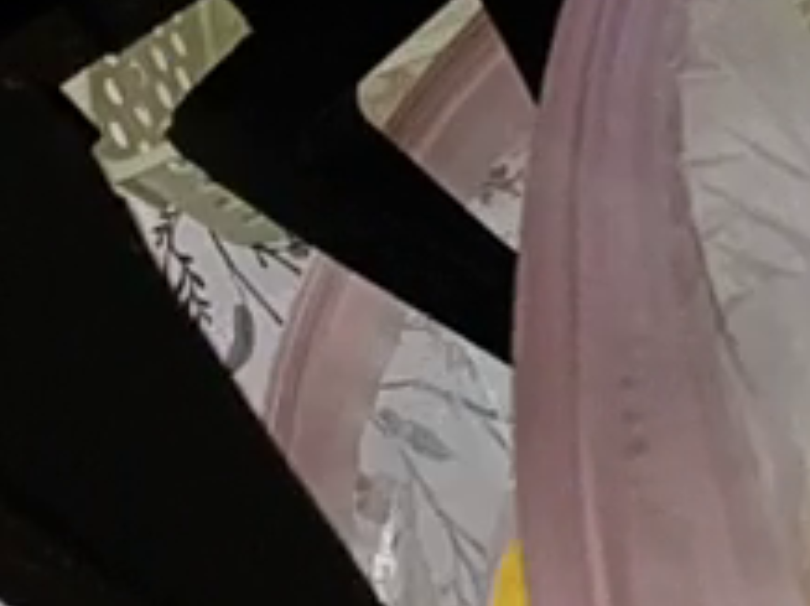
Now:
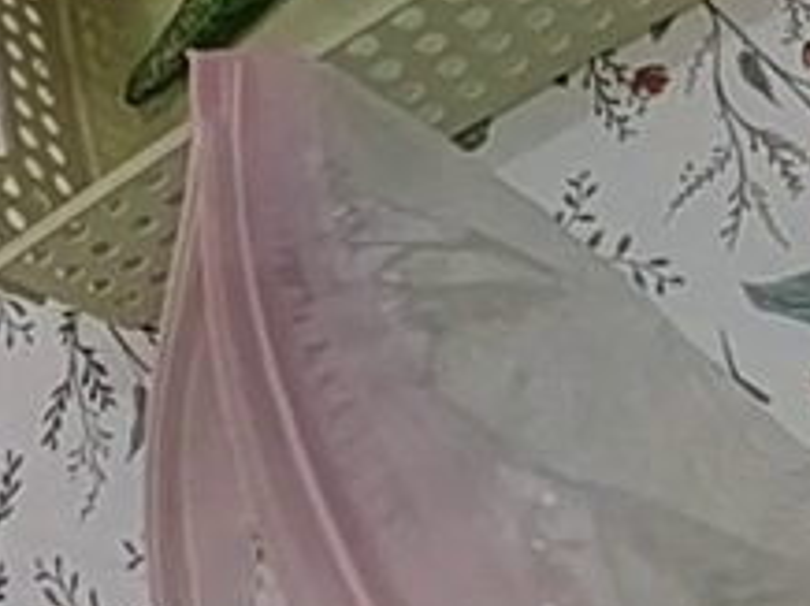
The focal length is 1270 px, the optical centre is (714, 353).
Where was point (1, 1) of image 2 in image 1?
out of view
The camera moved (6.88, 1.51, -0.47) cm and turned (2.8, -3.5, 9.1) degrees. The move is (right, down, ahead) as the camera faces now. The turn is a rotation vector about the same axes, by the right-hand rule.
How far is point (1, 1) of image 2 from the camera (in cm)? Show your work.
Same point in image 1: out of view, so can't triangulate
Estimated depth ~ 41.4 cm
